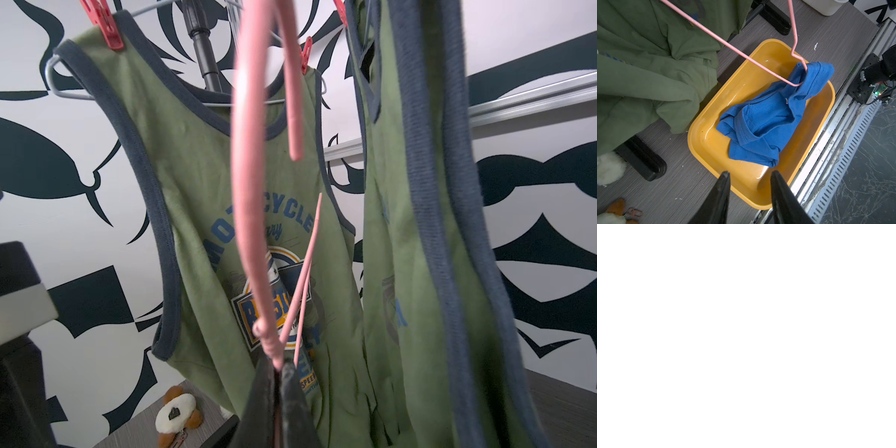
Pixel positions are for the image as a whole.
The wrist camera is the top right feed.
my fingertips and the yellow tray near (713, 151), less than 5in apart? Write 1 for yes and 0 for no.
0
